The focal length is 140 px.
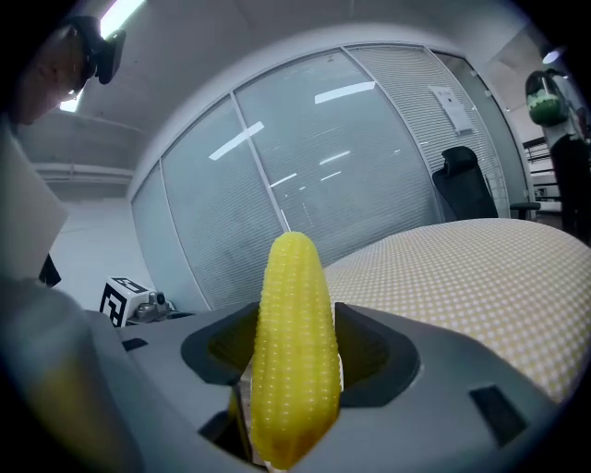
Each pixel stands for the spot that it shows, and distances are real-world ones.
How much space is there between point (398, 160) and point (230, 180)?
3.954 feet

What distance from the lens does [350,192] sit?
0.84 m

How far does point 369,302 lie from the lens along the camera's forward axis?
0.33 meters

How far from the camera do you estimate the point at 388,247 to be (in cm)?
61.8

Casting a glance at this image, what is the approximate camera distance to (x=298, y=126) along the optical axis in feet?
2.71

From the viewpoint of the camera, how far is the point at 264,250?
99.9 centimetres

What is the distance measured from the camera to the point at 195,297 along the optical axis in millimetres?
1220

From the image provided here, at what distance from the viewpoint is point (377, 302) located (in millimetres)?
318

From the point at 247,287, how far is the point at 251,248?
0.34m

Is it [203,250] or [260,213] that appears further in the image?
[203,250]

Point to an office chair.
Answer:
(462, 189)

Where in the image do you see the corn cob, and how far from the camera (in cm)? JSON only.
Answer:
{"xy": [292, 351], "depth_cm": 6.6}

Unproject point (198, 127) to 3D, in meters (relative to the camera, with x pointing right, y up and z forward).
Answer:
(-0.929, 1.016, 0.959)

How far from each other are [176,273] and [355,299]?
1.74 metres

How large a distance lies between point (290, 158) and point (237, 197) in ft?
1.55

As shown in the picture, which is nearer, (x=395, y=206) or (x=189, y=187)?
(x=395, y=206)

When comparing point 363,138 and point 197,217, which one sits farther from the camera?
point 197,217

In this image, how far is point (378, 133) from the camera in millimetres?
736

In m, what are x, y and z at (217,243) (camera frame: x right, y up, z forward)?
(-0.655, -0.065, 1.067)
